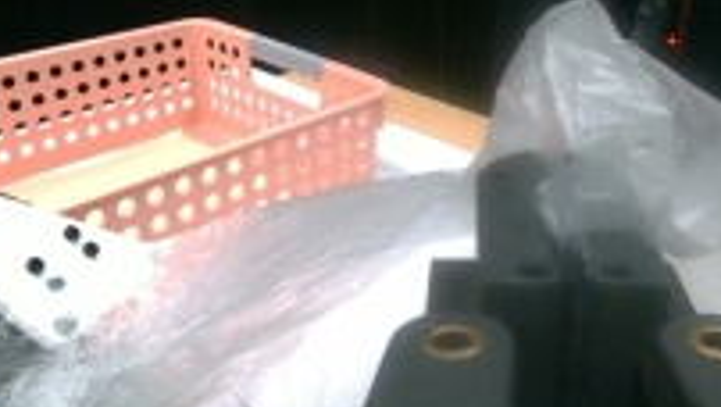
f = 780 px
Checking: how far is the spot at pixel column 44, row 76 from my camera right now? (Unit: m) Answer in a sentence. From the viewpoint of this photo, the spot at pixel column 44, row 76 is 0.54 m away.
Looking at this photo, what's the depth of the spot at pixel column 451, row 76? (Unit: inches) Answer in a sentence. Relative to the camera, the spot at pixel column 451, row 76 sits at a depth of 68 in.
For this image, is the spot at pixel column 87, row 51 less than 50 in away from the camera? yes
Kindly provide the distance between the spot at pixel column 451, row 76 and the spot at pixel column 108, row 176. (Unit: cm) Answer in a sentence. The spot at pixel column 451, row 76 and the spot at pixel column 108, row 176 sit about 125 cm from each other.
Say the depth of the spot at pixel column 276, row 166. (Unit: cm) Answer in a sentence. The spot at pixel column 276, row 166 is at a depth of 43 cm.
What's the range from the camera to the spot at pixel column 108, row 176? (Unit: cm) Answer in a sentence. Measured from the camera, the spot at pixel column 108, row 176 is 56 cm away.
